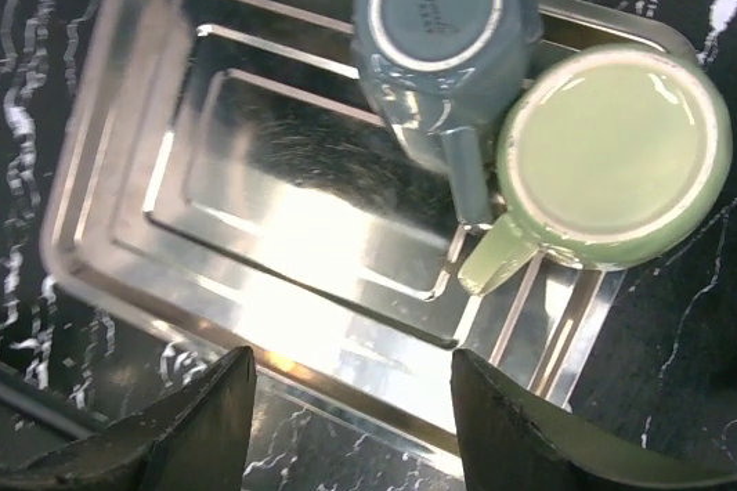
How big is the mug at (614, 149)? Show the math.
Actual size: about 8.2 cm
Edge pixels: (579, 268), (645, 48)
Apparent size = sqrt((645 - 579)^2 + (268 - 48)^2) = 230 px
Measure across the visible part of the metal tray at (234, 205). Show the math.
Actual size: about 35.0 cm
Edge pixels: (86, 66), (609, 302)
Apparent size = sqrt((609 - 86)^2 + (302 - 66)^2) = 574 px
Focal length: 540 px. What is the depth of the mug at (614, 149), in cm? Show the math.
Distance = focal length * actual size / apparent size = 540 * 8.2 / 230 = 19.3 cm
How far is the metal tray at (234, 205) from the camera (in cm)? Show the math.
Distance = focal length * actual size / apparent size = 540 * 35.0 / 574 = 32.9 cm
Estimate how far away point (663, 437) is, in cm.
28.8
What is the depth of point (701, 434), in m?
0.28
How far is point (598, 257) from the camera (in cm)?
20.1
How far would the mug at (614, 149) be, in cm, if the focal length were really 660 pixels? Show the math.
Distance = focal length * actual size / apparent size = 660 * 8.2 / 230 = 23.5 cm
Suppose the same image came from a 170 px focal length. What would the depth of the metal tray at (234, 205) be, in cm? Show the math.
Distance = focal length * actual size / apparent size = 170 * 35.0 / 574 = 10.4 cm
